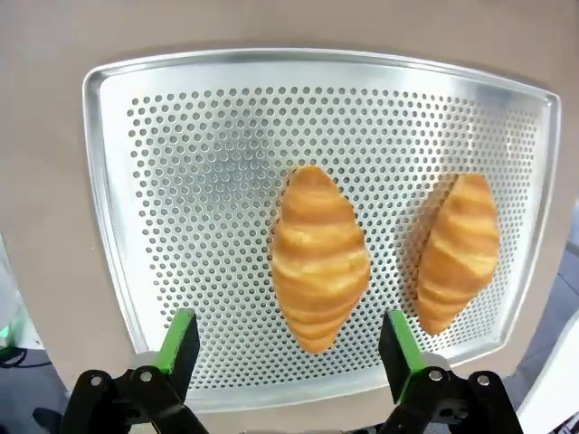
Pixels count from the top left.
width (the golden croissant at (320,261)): 2.6 inches
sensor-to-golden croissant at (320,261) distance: 7.9 inches
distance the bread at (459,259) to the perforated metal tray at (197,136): 8.1 inches
